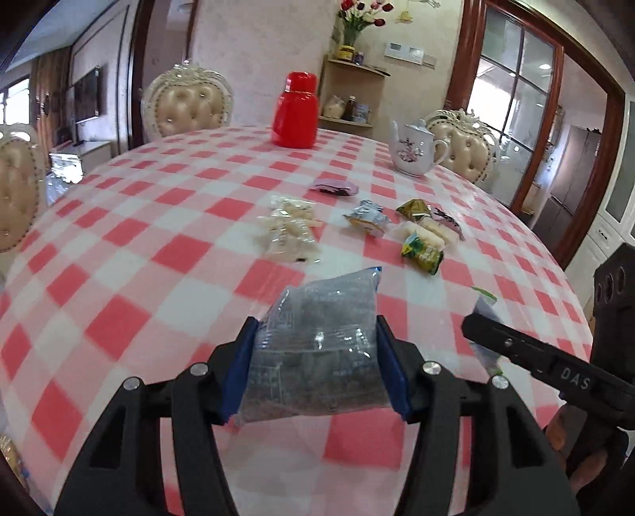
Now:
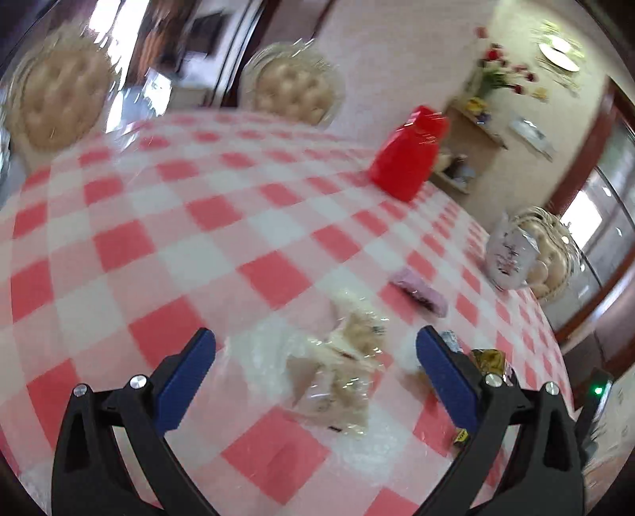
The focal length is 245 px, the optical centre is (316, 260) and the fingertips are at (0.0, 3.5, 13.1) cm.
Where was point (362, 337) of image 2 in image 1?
[296, 212]
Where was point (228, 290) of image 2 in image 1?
[203, 222]
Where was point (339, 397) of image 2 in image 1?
[289, 232]
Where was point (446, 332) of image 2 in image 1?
[363, 201]
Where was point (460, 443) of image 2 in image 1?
[408, 254]
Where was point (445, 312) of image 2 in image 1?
[357, 190]
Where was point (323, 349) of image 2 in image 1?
[270, 219]
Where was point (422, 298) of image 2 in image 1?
[335, 189]
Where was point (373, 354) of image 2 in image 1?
[307, 218]
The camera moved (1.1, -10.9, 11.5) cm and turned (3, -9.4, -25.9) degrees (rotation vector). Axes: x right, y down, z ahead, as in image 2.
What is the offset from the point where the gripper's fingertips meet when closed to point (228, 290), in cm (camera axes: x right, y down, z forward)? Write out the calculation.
In image 1: (203, 222)
Lens distortion: too large to triangulate
Depth ≈ 20.0 cm
Right of the camera ≈ -7.6 cm
Down from the camera ≈ 2.6 cm
From the fingertips = (right, down, depth) - fingertips = (-7.6, 2.6, 20.0) - (0.0, 3.5, 13.1) = (-7.6, -0.9, 6.9) cm
If I closed now, would that point be between the fingertips? no
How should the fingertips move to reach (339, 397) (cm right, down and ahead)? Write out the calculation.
In image 1: (289, 232)
Lens distortion: too large to triangulate
Depth ≈ 14.3 cm
Right of the camera ≈ 1.5 cm
Down from the camera ≈ 9.0 cm
From the fingertips = (right, down, depth) - fingertips = (1.5, 9.0, 14.3) - (0.0, 3.5, 13.1) = (1.5, 5.5, 1.2) cm
If I closed now, would that point be between the fingertips? no
